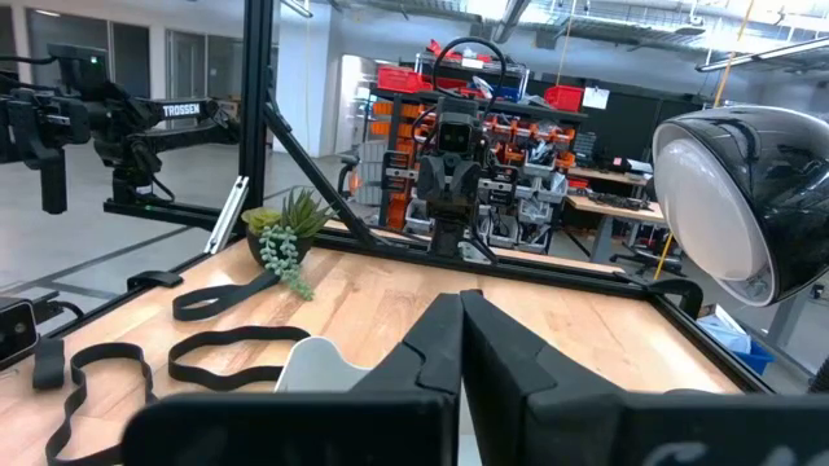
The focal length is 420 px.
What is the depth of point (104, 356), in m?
0.381
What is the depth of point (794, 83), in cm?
431.0
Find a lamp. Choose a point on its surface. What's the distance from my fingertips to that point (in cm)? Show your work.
Where the fingertips would meet: pixel (457, 307), depth ≈ 10.9 cm
Lamp: pixel (741, 155), depth ≈ 22.9 cm
Ahead = object depth - fingertip depth = 22.9 - 10.9 = 12.0 cm
Right of the fingertips ≈ 16.9 cm
Down from the fingertips ≈ -6.3 cm
Distance = √(ahead² + right² + down²) = √(12.0² + 16.9² + (-6.3)²) = 21.7 cm
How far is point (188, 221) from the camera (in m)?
0.779
